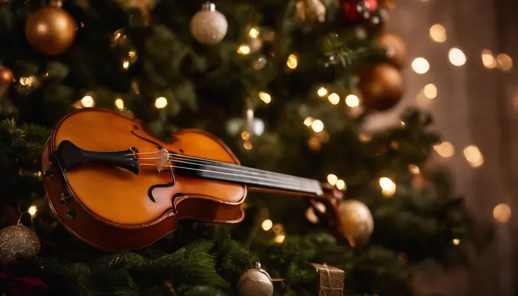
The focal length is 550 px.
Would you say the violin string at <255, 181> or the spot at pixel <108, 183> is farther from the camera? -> the violin string at <255, 181>
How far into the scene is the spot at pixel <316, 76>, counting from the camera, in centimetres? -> 105.3 centimetres
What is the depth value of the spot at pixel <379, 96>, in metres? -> 1.190 metres
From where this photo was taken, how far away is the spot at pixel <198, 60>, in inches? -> 39.9 inches
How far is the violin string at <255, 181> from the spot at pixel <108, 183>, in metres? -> 0.232 metres
